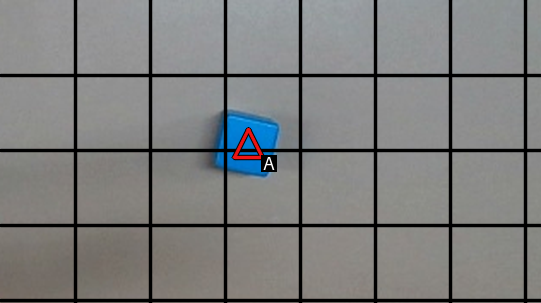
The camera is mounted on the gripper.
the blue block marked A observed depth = 60.0 cm
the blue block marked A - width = 5.4 cm
